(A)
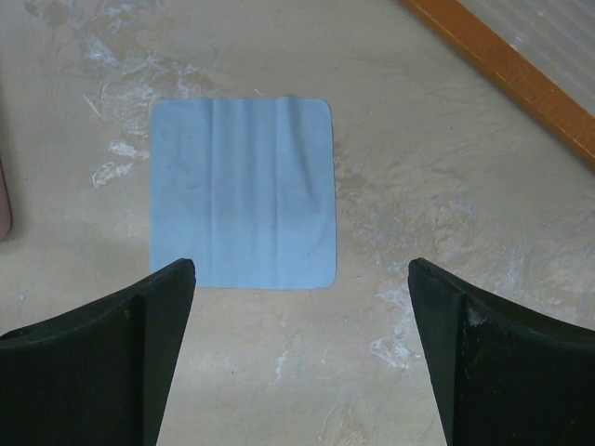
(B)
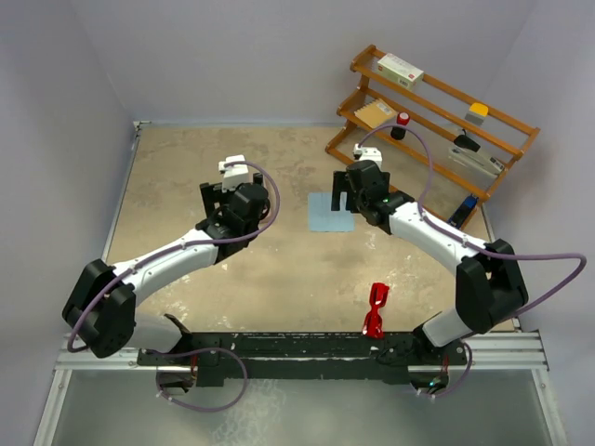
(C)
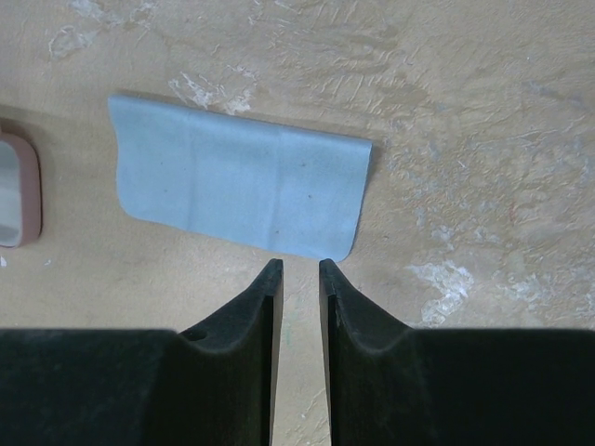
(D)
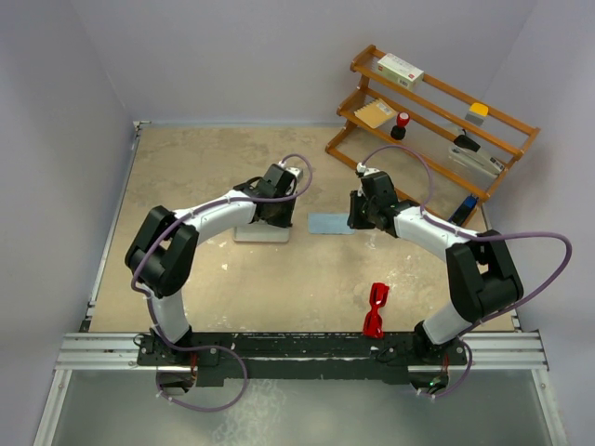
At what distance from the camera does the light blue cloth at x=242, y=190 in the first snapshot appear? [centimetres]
Approx. 26 centimeters.

